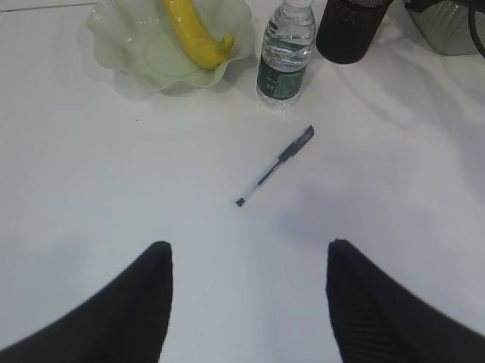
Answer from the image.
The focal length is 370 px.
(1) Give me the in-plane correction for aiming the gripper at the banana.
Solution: 4.9 cm to the left, then 3.9 cm up
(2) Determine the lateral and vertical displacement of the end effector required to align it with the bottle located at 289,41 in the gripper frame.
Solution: 4.7 cm to the right, then 5.6 cm up
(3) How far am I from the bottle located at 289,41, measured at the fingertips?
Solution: 34.4 cm
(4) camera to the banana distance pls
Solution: 49.0 cm
